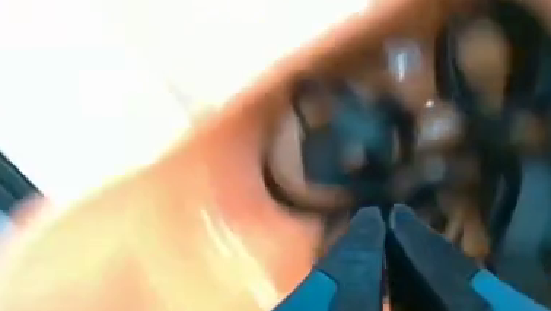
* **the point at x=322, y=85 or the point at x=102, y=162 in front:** point at x=322, y=85
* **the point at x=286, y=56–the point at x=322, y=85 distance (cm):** 2.2
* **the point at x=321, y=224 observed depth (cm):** 22.8
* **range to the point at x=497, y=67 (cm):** 19.5
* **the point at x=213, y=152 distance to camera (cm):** 22.9
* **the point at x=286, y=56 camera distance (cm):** 21.3
